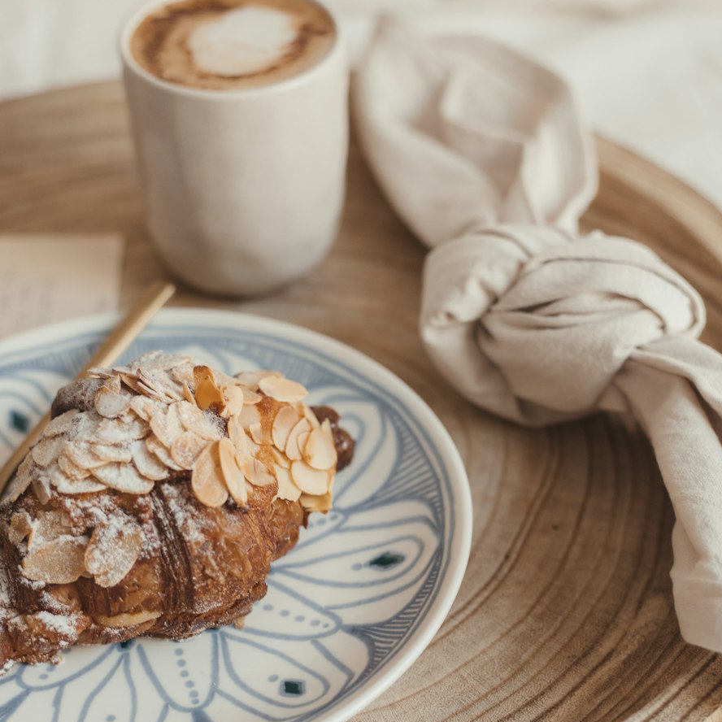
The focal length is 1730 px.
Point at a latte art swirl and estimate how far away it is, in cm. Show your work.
Pixel: (233, 38)
Opposite edges: (131, 48), (333, 28)
Span in pixels = √((333 − 131)² + (48 − 28)²) = 203 px
Actual span ≈ 7.2 cm
Distance = focal length × actual span / span in pixels = 1730 × 7.2 / 203 = 61.4 cm
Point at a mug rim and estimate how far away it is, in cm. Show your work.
Pixel: (236, 92)
Opposite edges: (119, 38), (343, 45)
Span in pixels = √((343 − 119)² + (45 − 38)²) = 224 px
Actual span ≈ 7.8 cm
Distance = focal length × actual span / span in pixels = 1730 × 7.8 / 224 = 60.2 cm
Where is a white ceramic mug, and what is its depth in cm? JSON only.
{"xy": [239, 167], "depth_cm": 58.9}
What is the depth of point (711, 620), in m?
0.489
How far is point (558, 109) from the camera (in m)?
0.668
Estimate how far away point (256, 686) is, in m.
0.498
